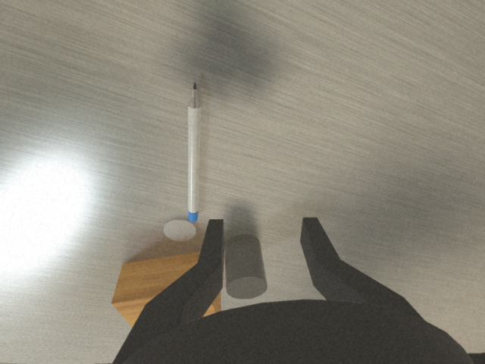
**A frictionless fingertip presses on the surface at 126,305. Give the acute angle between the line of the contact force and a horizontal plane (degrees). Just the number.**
89

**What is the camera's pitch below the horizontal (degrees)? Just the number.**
51

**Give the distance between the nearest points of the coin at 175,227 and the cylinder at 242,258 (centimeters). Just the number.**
2.8

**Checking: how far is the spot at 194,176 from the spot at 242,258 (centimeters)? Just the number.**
7.7

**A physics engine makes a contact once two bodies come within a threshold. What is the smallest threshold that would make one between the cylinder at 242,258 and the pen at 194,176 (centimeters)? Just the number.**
3.8

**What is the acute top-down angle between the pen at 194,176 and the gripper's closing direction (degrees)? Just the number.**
83

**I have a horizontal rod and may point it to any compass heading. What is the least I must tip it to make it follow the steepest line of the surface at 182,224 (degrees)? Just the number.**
1

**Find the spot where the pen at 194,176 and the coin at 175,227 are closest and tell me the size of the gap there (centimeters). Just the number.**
0.5

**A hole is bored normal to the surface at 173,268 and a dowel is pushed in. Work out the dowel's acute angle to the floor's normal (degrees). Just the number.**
90

